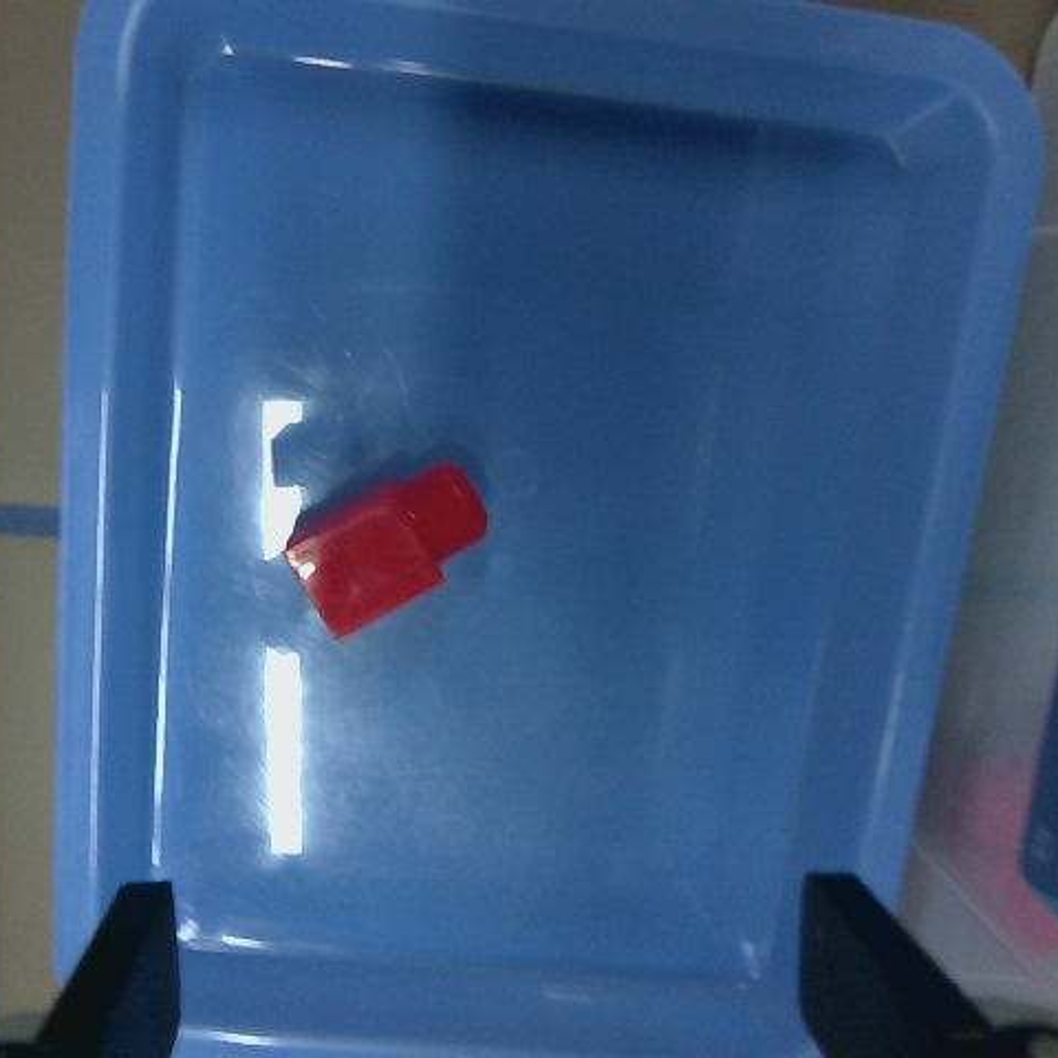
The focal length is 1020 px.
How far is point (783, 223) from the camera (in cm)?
30.4
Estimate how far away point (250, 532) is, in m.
0.321
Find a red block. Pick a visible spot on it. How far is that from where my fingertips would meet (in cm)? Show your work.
Where the fingertips would meet: at (481, 899), depth: about 16.0 cm
Red block: at (364, 556), depth: about 29.2 cm
Forward = object depth - fingertip depth = 29.2 - 16.0 = 13.2 cm
Right of the fingertips: about -2.3 cm
Down from the fingertips: about -5.1 cm
Straight-line distance = sqrt(forward^2 + right^2 + down^2) = sqrt(13.2^2 + (-2.3)^2 + (-5.1)^2) = 14.3 cm
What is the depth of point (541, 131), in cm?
29.7
